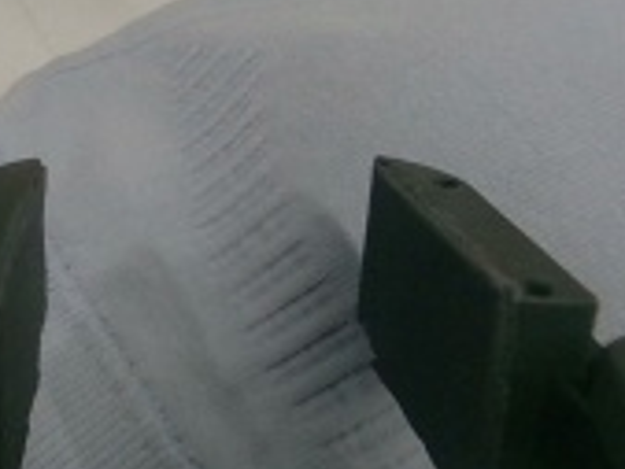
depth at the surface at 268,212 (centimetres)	12.7
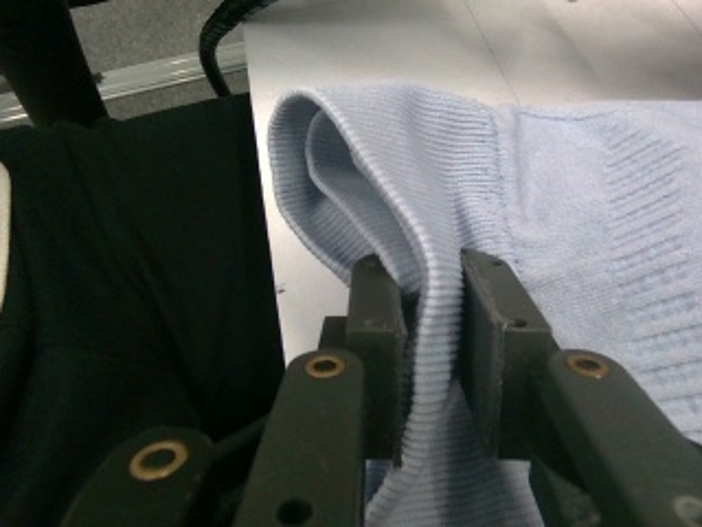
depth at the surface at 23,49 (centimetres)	36.0
